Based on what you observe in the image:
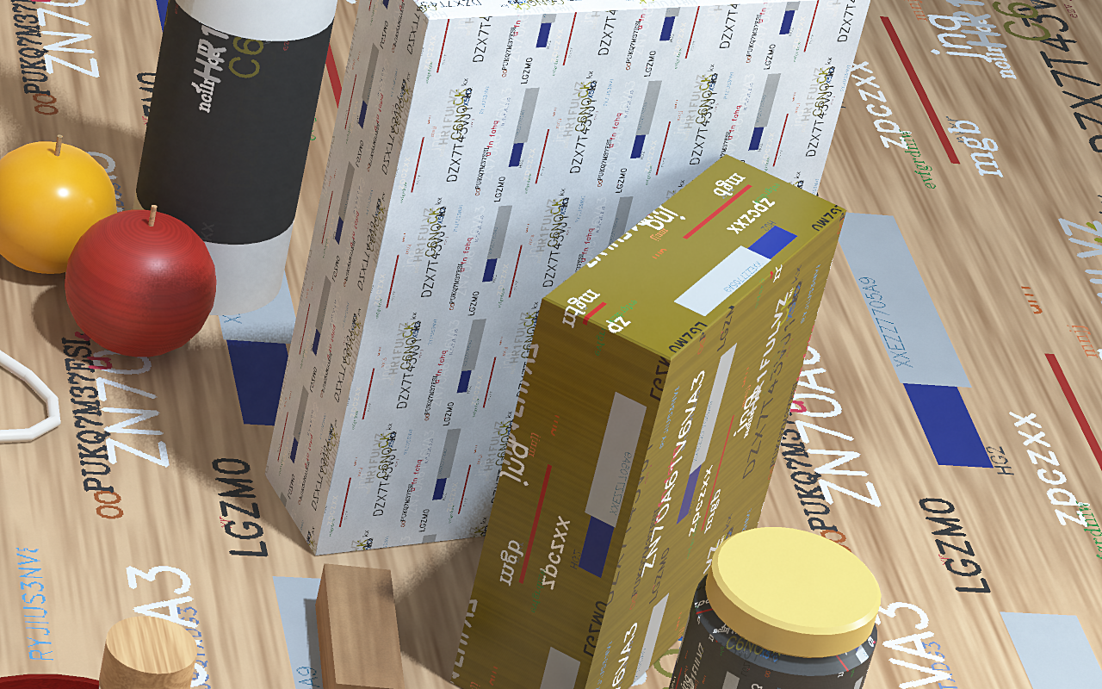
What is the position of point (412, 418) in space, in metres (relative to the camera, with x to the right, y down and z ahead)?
(-0.059, 0.032, 1.761)

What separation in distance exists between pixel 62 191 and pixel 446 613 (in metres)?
0.287

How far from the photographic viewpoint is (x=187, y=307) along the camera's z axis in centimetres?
185.4

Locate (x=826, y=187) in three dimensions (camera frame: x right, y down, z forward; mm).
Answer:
(145, -82, 2144)

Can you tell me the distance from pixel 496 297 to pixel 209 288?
18.2 cm

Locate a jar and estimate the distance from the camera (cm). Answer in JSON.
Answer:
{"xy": [780, 616], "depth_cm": 158.3}

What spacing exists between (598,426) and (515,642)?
0.386 ft

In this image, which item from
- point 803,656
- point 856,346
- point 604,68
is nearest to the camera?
point 803,656

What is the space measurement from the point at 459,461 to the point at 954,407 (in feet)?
1.022

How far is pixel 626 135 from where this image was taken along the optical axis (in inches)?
67.69

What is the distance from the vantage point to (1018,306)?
6.832 feet

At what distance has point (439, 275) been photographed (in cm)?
172.0

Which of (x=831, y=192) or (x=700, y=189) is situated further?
(x=831, y=192)

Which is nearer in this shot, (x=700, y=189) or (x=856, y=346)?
(x=700, y=189)

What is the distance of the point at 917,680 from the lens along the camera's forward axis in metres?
1.797

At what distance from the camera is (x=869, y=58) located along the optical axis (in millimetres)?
2274

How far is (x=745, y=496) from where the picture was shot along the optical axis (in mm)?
1781

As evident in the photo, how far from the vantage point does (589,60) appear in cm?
168.7
